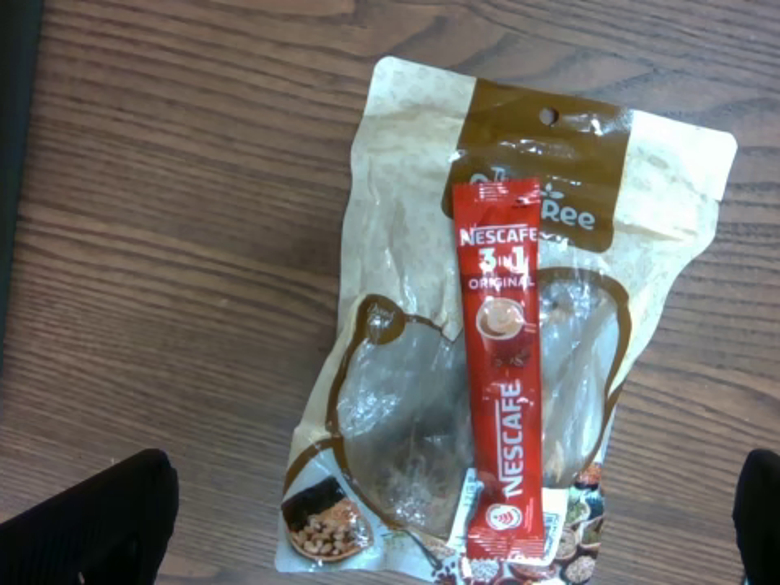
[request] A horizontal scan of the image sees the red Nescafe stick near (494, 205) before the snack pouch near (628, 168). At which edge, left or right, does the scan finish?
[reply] right
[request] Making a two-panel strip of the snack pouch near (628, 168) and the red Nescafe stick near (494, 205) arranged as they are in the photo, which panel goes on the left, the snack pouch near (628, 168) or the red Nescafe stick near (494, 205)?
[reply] the red Nescafe stick
